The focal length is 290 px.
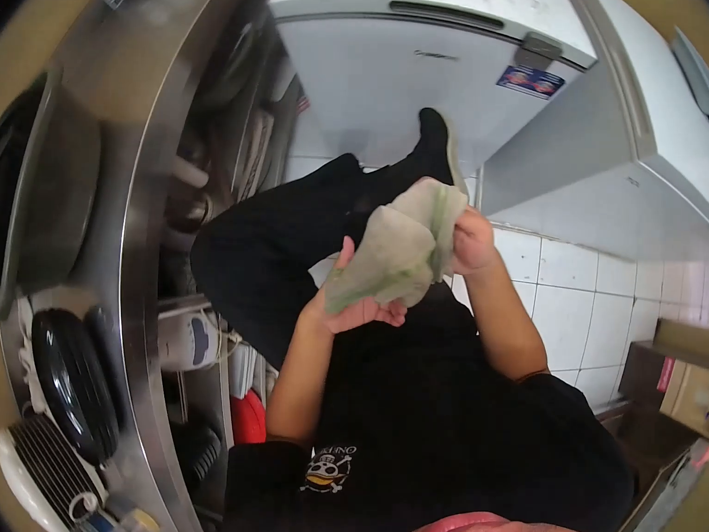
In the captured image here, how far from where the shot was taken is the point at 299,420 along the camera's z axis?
1.229ft

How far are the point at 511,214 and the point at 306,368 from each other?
962 mm

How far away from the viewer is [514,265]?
1028mm

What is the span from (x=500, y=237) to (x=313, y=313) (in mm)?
896

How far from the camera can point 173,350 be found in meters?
0.469

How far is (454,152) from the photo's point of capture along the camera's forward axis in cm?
53.1

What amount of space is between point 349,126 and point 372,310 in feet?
2.586

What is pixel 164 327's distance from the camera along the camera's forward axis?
0.454 m

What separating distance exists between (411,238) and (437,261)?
0.072 metres

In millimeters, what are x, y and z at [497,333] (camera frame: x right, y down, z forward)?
(184, 87, 326)

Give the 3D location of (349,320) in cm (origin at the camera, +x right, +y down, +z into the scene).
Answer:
(-0.7, 7.8, 40.3)

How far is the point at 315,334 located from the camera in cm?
38.4

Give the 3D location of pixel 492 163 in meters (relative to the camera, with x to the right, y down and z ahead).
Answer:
(0.500, -0.378, 0.897)

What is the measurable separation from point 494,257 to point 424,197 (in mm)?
120

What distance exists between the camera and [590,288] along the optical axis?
3.238 feet

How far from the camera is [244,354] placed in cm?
81.4

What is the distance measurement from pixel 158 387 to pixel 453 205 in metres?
0.486

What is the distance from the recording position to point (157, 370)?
349 mm
